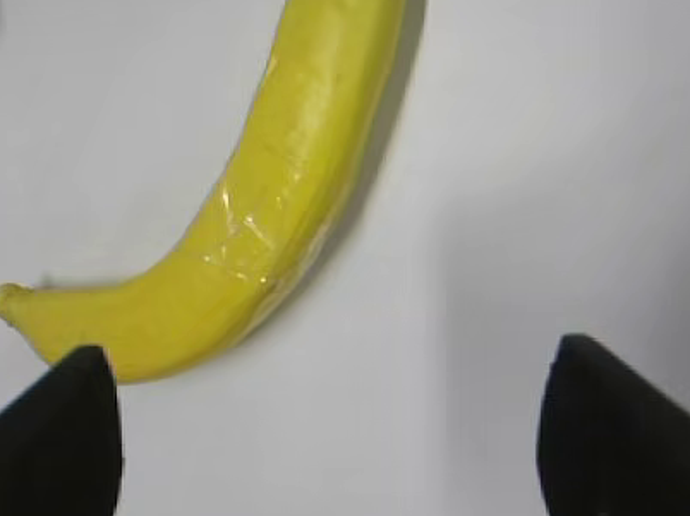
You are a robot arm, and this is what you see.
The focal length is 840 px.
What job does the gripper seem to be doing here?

Probably reaching to pick up a banana

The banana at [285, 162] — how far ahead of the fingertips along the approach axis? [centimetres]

~12.1 centimeters

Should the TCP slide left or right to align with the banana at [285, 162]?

Left

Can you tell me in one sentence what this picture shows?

A yellow banana with shiny clear tape or plastic on it lies on a plain pale surface, with two dark gripper fingers at the bottom corners.

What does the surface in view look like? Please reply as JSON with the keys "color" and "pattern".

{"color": "white or light grey", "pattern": "plain"}

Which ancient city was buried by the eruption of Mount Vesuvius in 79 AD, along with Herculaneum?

Pompeii

